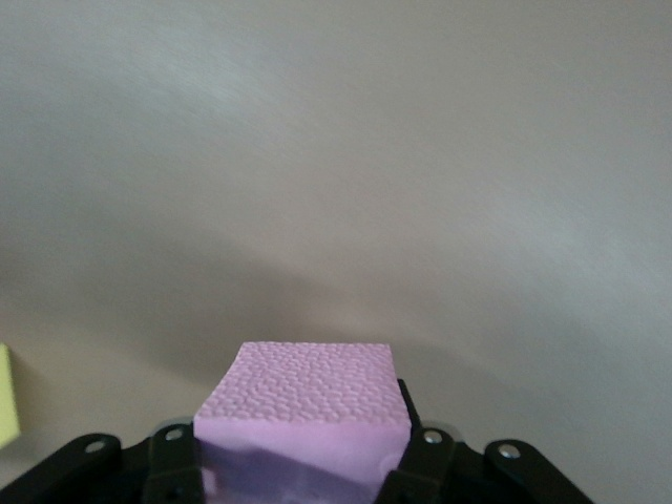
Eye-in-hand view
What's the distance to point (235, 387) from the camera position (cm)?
Approximately 13.2 centimetres.
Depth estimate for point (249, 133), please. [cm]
Approximately 21.7 centimetres.
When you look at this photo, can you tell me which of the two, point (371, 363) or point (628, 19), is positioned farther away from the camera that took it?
Point (628, 19).
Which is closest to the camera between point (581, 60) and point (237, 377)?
Point (237, 377).
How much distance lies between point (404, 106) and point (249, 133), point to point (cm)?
Approximately 8.3 centimetres.
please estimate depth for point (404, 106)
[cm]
Approximately 21.2 centimetres.
